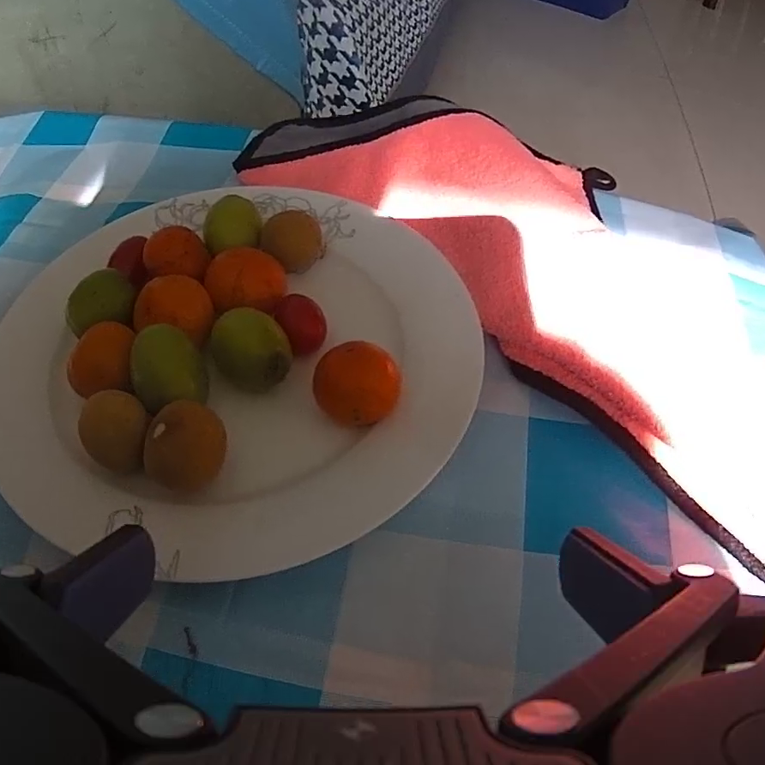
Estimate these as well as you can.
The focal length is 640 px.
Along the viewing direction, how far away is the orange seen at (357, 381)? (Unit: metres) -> 0.217 m
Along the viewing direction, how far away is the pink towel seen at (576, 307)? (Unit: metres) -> 0.244 m
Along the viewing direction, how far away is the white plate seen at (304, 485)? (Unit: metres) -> 0.211 m
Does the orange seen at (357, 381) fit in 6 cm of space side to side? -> Yep
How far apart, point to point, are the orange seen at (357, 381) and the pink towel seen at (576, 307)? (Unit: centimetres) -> 9.6 cm
